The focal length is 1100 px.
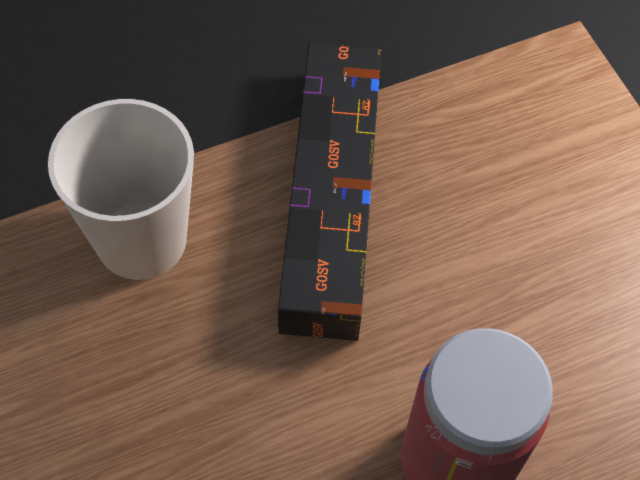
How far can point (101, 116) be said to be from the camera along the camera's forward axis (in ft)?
1.982

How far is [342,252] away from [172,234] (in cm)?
9.6

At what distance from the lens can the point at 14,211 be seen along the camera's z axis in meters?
0.671

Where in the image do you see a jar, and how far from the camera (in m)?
(477,409), 0.495 m

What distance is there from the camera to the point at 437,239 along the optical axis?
0.668m

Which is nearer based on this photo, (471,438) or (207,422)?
(471,438)

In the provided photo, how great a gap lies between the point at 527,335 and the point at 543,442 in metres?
0.064

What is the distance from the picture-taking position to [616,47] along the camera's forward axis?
29.21 inches

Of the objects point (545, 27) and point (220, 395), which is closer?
point (220, 395)

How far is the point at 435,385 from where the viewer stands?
50.1 cm

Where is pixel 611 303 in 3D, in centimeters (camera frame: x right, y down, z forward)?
(17.2, 3.7, 65.0)

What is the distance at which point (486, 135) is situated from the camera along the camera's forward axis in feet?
2.313

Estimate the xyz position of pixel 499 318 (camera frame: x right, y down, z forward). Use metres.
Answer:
(0.105, 0.046, 0.643)

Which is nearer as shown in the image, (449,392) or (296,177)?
(449,392)

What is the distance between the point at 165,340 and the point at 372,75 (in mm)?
207

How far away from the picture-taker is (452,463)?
20.26 inches

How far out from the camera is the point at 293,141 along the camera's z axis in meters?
0.699

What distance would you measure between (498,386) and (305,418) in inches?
5.73
